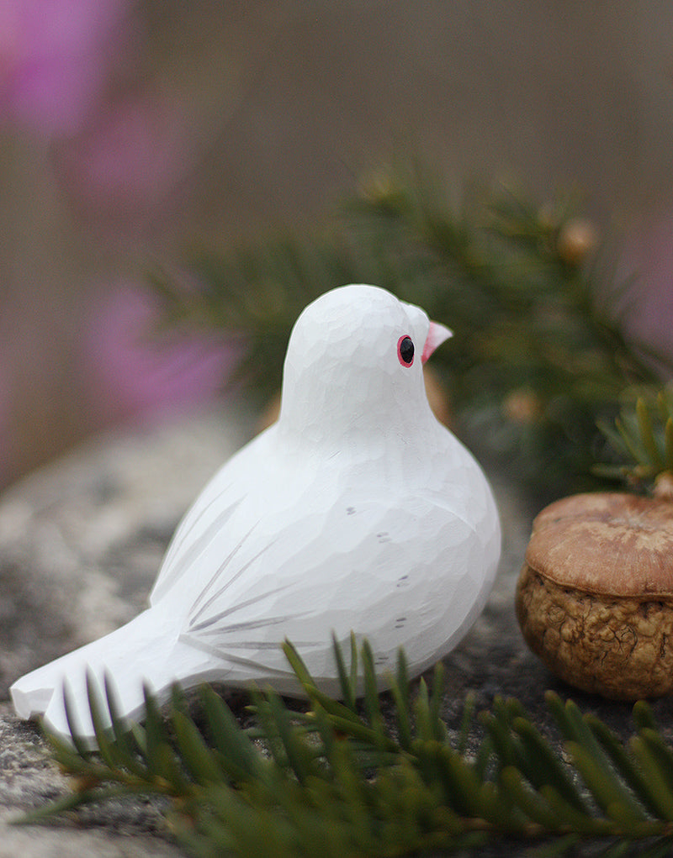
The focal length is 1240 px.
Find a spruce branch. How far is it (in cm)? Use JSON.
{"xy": [463, 284], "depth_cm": 22.7}
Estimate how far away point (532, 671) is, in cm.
17.2
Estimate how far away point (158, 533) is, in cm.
22.4
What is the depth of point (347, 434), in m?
0.161
